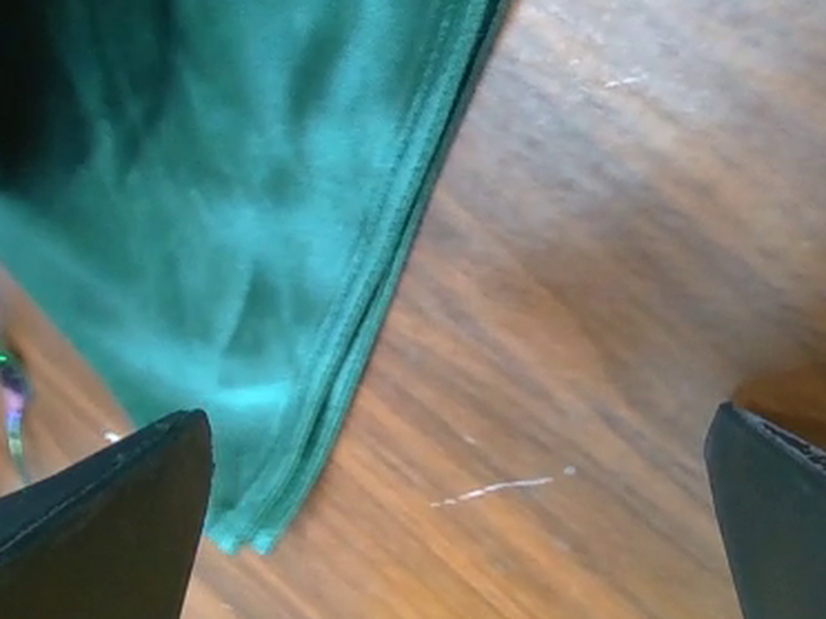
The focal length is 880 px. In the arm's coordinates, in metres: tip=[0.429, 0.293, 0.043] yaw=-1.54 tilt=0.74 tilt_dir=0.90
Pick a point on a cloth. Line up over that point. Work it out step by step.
Cloth: pixel (165, 23)
Where the gripper would land: (543, 363)
Offset right in the image: about -0.100 m
Offset up in the image: about 0.058 m
Image right, in the arm's axes = (cos(yaw), sin(yaw)) = (cos(-1.54), sin(-1.54)) = (0.031, -1.000)
Image up, in the arm's axes = (-sin(yaw), cos(yaw)) = (1.000, 0.031)
Move = offset right * image right + offset up * image up = -0.100 * (0.031, -1.000) + 0.058 * (1.000, 0.031) = (0.055, 0.102) m
Goal = tip + move = (0.429, 0.293) + (0.055, 0.102) = (0.484, 0.395) m
Length of the move = sqrt(0.055^2 + 0.102^2) = 0.116 m
Lined up already (within 0.02 m)? 0.116 >= 0.02, so no
